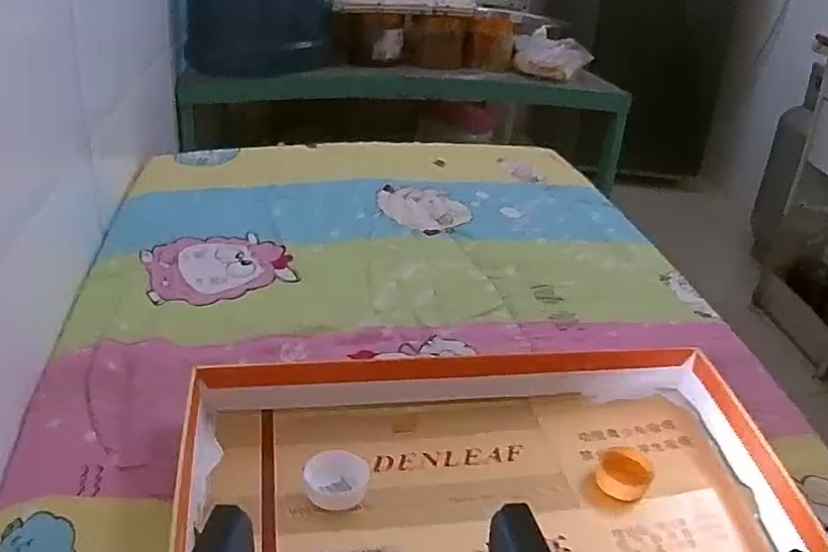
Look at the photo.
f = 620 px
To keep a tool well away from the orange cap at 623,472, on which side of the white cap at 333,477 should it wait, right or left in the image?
Left.
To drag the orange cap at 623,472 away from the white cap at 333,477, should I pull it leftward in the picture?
No.
